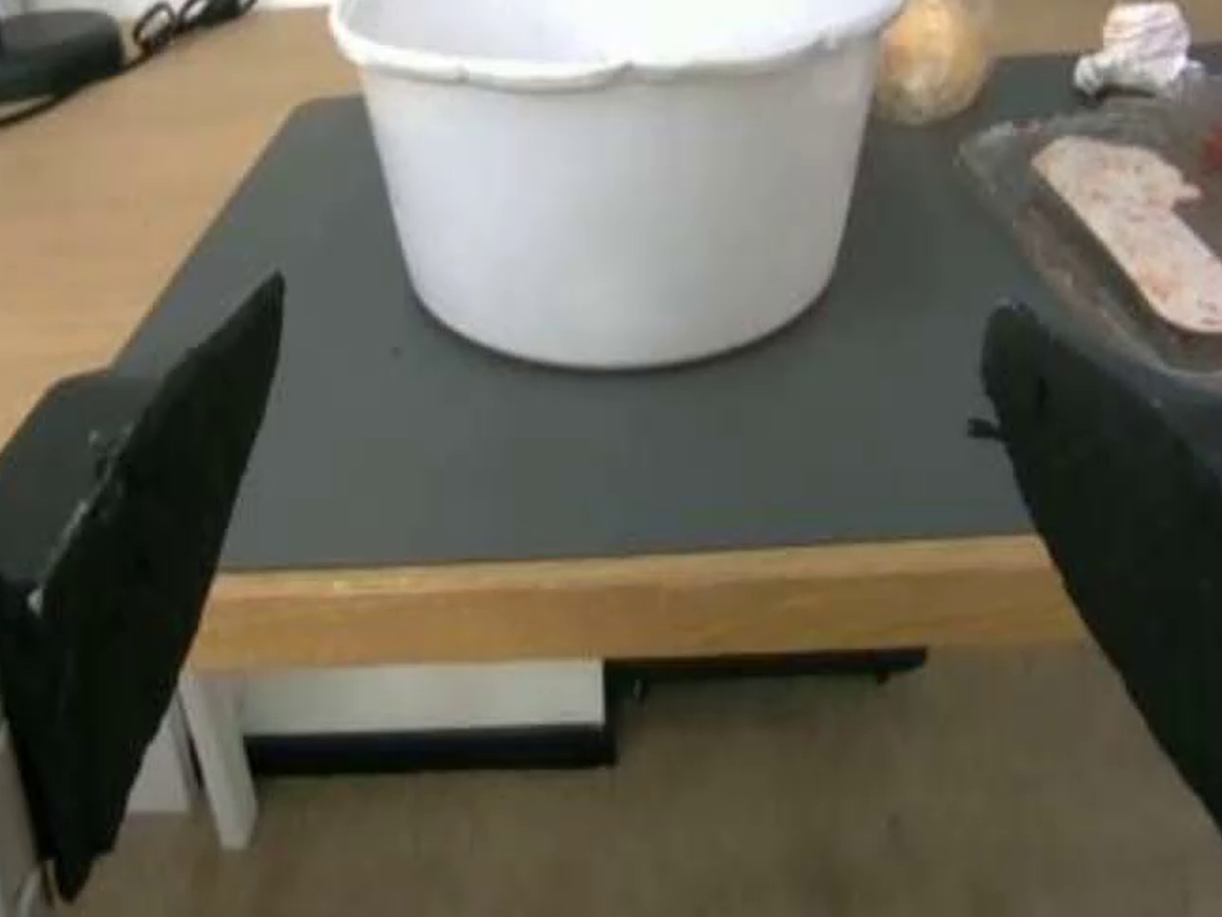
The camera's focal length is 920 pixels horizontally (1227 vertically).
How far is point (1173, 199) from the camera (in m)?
0.39
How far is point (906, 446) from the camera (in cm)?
29.9
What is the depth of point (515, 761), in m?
1.22
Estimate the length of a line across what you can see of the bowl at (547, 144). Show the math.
Actual size ≈ 18.1 cm
Edge pixels: (376, 144), (860, 144)
Size in the image = 860 - 376 = 484 px
